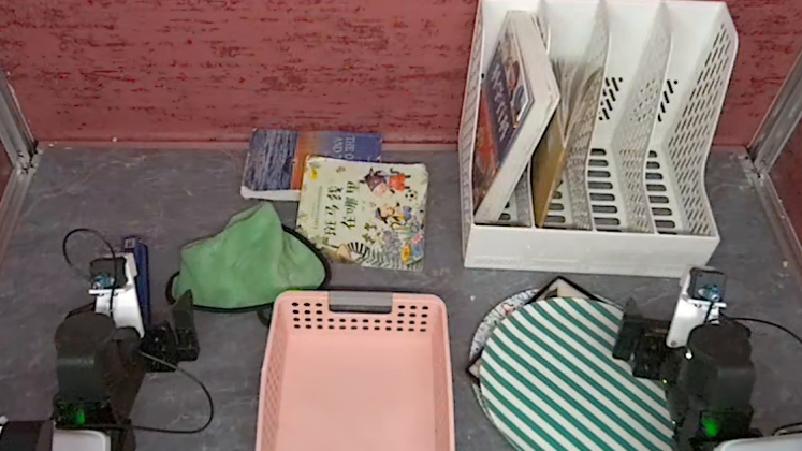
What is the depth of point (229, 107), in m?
1.22
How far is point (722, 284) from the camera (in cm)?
80.9
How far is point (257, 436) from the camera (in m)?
0.84
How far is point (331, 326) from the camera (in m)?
1.00
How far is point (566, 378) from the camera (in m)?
0.95
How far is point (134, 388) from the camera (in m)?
0.81
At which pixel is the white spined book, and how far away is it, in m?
(521, 99), 0.955 m
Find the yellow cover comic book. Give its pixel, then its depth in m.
(566, 140), 0.922 m
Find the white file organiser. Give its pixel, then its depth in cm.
(594, 134), 105.2 cm
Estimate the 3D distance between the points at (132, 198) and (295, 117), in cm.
27.9
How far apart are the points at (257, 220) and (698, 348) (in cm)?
57.5
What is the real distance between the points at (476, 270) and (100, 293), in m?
0.51
